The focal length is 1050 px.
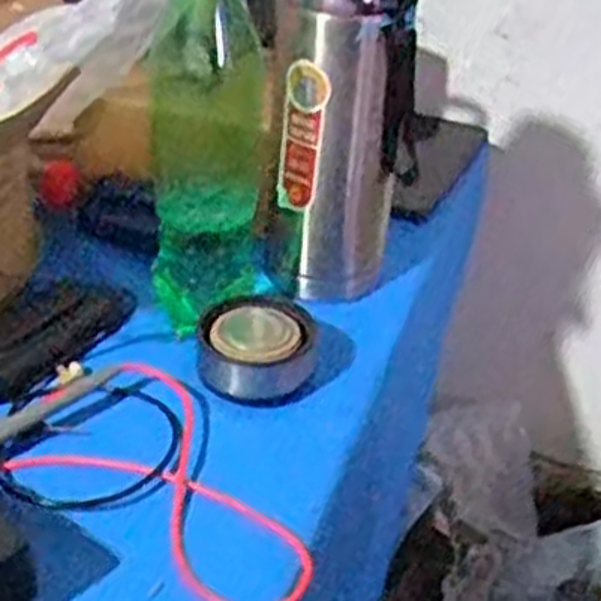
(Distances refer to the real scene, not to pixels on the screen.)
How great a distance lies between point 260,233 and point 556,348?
421 mm

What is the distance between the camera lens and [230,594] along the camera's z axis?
0.47m

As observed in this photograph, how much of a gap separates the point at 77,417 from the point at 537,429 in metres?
0.58

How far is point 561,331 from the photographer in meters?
0.98

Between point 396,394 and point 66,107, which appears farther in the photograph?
point 396,394

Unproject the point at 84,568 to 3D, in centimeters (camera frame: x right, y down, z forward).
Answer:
(-10.0, 12.4, 47.6)

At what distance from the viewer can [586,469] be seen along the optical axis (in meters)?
1.06

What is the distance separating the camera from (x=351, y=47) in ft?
1.95

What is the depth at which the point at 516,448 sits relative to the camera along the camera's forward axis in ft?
3.29

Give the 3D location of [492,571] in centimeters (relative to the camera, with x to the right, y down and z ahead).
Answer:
(18.6, 26.2, 99.8)

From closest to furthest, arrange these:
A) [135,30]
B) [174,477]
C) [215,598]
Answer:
[215,598]
[174,477]
[135,30]

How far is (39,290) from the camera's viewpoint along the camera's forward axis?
60.6 centimetres

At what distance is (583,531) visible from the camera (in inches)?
40.85

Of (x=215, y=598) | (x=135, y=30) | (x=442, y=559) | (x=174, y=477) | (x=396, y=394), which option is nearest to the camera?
(x=215, y=598)

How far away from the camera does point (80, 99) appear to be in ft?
2.37

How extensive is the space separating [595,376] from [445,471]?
0.18 m

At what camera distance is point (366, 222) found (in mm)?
649

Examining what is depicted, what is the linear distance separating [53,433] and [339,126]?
0.24 meters

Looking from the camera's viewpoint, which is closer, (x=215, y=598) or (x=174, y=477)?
(x=215, y=598)

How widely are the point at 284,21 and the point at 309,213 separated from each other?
11.3 centimetres

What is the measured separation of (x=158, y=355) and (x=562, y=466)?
56.1 cm

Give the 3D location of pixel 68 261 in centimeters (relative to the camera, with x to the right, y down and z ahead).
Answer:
(-13.7, -2.3, 62.0)
